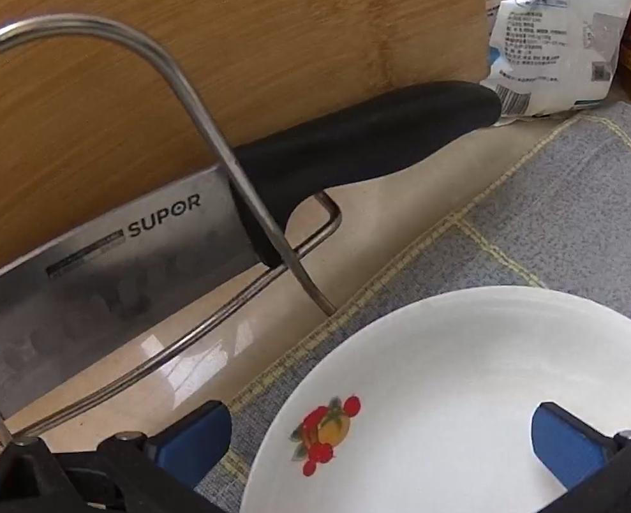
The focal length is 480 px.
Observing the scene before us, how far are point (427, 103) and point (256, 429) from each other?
134mm

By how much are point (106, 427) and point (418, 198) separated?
7.05 inches

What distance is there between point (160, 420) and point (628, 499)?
0.160m

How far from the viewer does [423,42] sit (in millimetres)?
179

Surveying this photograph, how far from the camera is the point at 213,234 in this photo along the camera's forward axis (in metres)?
0.139

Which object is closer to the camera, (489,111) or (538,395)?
(538,395)

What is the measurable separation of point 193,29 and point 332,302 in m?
0.121

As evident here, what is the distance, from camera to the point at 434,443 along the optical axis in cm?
15.6

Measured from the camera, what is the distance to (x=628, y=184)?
0.238 m

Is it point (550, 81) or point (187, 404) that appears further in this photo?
point (550, 81)

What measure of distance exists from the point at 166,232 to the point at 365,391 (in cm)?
8.3

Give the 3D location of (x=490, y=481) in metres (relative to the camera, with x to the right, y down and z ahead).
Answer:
(0.060, 0.080, 0.147)

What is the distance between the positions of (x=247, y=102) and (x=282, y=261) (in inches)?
2.17

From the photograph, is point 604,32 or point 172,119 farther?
point 604,32

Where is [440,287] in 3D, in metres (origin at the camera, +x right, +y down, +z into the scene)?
(0.054, 0.013, 0.201)

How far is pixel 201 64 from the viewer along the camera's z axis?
12.5cm

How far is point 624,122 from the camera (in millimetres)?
258

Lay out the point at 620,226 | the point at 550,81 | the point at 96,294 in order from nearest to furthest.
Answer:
the point at 96,294
the point at 620,226
the point at 550,81

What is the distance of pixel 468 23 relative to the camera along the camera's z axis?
0.627ft

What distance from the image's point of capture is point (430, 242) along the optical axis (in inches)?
8.36

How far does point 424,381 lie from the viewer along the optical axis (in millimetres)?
162

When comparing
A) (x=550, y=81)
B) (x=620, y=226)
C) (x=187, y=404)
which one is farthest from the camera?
(x=550, y=81)

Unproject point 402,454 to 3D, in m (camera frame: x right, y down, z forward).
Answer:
(0.029, 0.069, 0.154)
